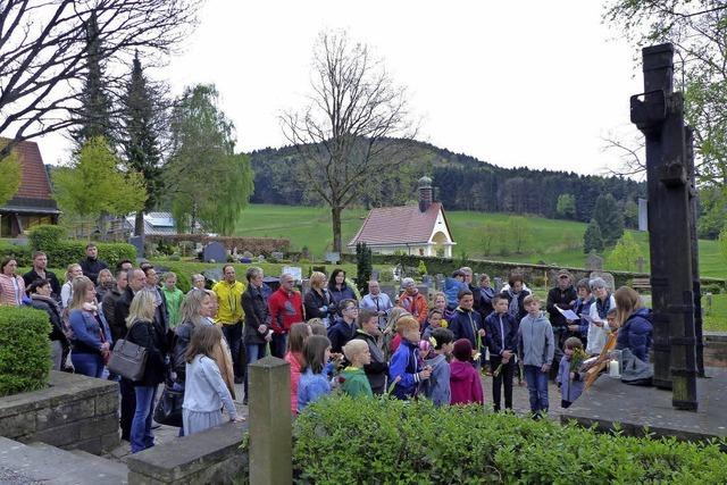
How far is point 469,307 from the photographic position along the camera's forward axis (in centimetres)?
830

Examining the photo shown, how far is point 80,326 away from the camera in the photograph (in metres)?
6.29

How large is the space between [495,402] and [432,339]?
1.66m

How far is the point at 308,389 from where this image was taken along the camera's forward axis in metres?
4.58

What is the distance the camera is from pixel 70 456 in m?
4.62

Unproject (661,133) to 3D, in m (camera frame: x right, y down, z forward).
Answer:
(2.21, -0.81, 4.06)

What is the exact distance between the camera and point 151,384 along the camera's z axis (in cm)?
556

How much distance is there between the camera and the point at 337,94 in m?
37.5

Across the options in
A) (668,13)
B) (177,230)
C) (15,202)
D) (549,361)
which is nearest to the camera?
(549,361)

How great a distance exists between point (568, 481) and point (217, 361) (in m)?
3.20

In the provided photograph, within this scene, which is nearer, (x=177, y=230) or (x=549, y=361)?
(x=549, y=361)

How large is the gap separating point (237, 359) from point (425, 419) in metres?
6.88

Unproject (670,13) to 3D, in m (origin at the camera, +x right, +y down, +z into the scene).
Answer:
(8.00, -5.97, 14.24)

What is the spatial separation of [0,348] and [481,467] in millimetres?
4750

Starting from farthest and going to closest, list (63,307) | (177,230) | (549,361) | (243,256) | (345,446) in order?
(177,230) > (243,256) > (63,307) > (549,361) > (345,446)

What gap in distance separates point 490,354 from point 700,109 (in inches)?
488

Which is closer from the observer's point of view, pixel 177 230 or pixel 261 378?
pixel 261 378

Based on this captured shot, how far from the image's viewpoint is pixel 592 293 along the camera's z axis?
888 cm

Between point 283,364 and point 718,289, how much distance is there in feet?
121

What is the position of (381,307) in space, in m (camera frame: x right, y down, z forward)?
(0.33, 1.20, 10.13)

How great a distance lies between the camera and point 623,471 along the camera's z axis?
2.37 m

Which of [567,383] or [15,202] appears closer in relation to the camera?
[567,383]

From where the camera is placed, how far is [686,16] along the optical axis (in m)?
14.1
